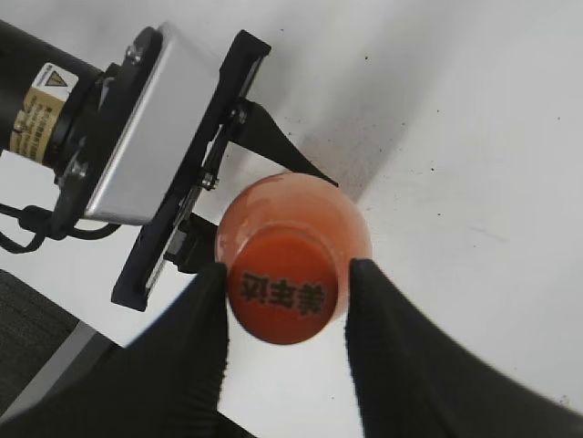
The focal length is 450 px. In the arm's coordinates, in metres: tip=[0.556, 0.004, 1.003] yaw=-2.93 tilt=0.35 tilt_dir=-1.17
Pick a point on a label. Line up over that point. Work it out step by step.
Label: at (53, 84)
Going straight down, the gripper lands at: (289, 296)
Offset right in the picture ≈ -0.110 m
Offset up in the picture ≈ 0.072 m
Picture right, in the arm's axes = (cos(yaw), sin(yaw)) = (cos(-2.93), sin(-2.93)) = (-0.978, -0.210)
Picture up, in the arm's axes = (-sin(yaw), cos(yaw)) = (0.210, -0.978)
Move = offset right × picture right + offset up × picture up = -0.110 × (-0.978, -0.210) + 0.072 × (0.210, -0.978) = (0.123, -0.047) m
Goal = tip + move = (0.556, 0.004) + (0.123, -0.047) = (0.679, -0.043) m
Length of the move = √(0.123² + (-0.047)²) = 0.132 m
Already lined up (within 0.02 m)? 0.132 ≥ 0.02, so no
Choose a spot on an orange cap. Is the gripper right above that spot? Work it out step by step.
Orange cap: at (282, 274)
Going straight down, the gripper lands at: (289, 296)
Offset right in the picture ≈ -0.001 m
Offset up in the picture ≈ 0.007 m
Picture right, in the arm's axes = (cos(yaw), sin(yaw)) = (cos(-2.93), sin(-2.93)) = (-0.978, -0.210)
Picture up, in the arm's axes = (-sin(yaw), cos(yaw)) = (0.210, -0.978)
Move = offset right × picture right + offset up × picture up = -0.001 × (-0.978, -0.210) + 0.007 × (0.210, -0.978) = (0.002, -0.007) m
Goal = tip + move = (0.556, 0.004) + (0.002, -0.007) = (0.558, -0.003) m
Length of the move = √(0.002² + (-0.007)²) = 0.007 m
Lined up (within 0.02 m)? 0.007 < 0.02, so yes
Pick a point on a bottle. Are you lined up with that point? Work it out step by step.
Bottle: at (290, 234)
Going straight down, the gripper lands at: (289, 296)
Offset right in the picture ≈ -0.001 m
Offset up in the picture ≈ 0.016 m
Picture right, in the arm's axes = (cos(yaw), sin(yaw)) = (cos(-2.93), sin(-2.93)) = (-0.978, -0.210)
Picture up, in the arm's axes = (-sin(yaw), cos(yaw)) = (0.210, -0.978)
Move = offset right × picture right + offset up × picture up = -0.001 × (-0.978, -0.210) + 0.016 × (0.210, -0.978) = (0.004, -0.015) m
Goal = tip + move = (0.556, 0.004) + (0.004, -0.015) = (0.560, -0.011) m
Length of the move = √(0.004² + (-0.015)²) = 0.016 m
Lined up (within 0.02 m)? 0.016 < 0.02, so yes
